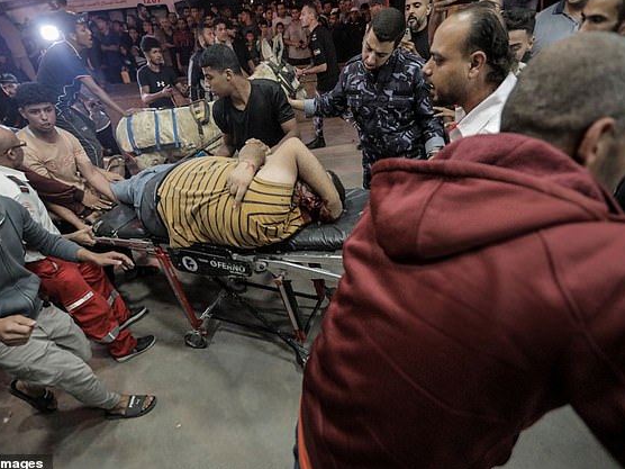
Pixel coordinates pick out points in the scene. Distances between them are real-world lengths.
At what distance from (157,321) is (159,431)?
1.02 m

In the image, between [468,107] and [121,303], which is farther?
[121,303]

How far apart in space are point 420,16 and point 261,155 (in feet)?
7.92

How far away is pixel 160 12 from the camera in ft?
33.2

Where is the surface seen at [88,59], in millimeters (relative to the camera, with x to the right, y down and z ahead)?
(-6154, -4808, 9187)

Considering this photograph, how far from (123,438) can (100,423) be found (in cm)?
22

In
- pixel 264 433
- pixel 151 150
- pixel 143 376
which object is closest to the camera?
pixel 264 433

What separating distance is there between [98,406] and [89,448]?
0.25m

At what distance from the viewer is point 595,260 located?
0.53m

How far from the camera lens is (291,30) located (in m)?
6.53

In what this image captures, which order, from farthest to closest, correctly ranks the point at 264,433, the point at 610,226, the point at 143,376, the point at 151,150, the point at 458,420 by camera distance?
the point at 151,150 → the point at 143,376 → the point at 264,433 → the point at 458,420 → the point at 610,226

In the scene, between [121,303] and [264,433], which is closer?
[264,433]

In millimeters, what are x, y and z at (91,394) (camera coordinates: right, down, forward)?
(-1296, 935, 1972)

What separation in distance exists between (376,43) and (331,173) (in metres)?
0.87

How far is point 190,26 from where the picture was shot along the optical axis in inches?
376

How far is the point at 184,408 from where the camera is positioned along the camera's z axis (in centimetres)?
223

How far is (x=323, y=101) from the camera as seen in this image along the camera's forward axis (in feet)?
9.00

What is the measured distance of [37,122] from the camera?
8.42 ft

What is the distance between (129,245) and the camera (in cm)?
240

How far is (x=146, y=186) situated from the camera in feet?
7.65

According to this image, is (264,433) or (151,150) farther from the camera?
(151,150)

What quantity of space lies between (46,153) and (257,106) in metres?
1.70

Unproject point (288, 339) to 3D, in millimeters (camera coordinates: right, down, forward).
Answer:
(-172, 728, 2413)
